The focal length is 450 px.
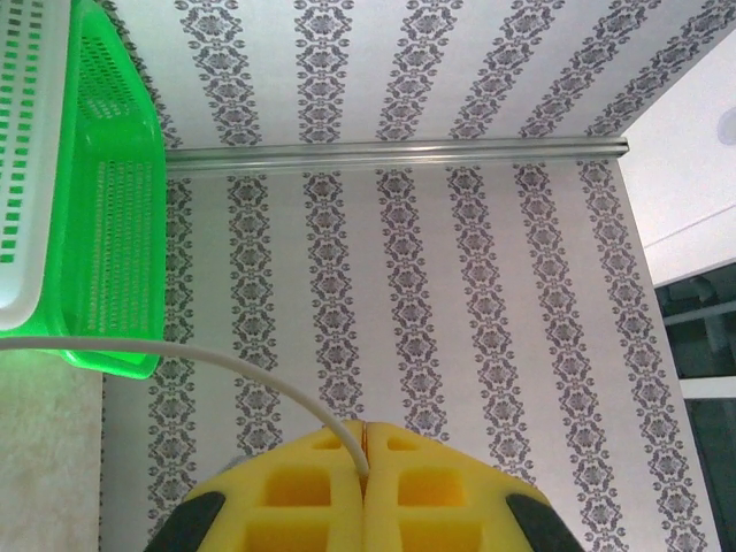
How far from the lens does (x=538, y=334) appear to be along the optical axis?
791 mm

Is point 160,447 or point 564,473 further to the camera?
point 564,473

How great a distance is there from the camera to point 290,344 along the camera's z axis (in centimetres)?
74.7

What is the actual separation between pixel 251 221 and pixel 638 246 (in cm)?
71.9

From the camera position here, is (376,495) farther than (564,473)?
No

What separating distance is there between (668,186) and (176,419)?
2250 mm

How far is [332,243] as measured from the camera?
2.612ft

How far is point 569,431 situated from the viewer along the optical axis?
0.755 m

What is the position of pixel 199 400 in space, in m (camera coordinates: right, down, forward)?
(-0.253, 0.190, 0.709)

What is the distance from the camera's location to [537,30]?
0.602 meters

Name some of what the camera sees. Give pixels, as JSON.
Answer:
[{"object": "white wire", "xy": [206, 355]}]

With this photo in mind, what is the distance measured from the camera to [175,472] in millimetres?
679

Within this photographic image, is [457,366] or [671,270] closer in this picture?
[457,366]

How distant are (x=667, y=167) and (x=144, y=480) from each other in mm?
2332

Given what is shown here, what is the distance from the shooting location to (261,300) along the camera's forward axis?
2.493ft

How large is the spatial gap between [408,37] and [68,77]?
0.400m

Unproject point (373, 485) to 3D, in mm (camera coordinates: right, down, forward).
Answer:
(2, 30, 66)

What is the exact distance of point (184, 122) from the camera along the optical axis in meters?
0.709
